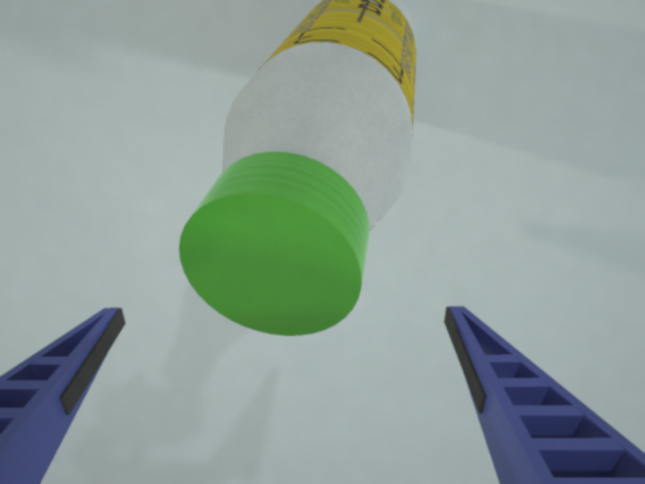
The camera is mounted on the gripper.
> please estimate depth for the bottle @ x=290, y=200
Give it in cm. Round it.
6 centimetres
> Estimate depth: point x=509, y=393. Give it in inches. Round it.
3 inches
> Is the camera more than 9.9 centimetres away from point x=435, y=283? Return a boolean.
true
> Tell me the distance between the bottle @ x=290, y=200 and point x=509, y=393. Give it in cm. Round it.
6 centimetres
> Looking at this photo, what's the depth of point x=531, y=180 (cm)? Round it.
19 centimetres
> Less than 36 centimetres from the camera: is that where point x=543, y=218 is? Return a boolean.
true
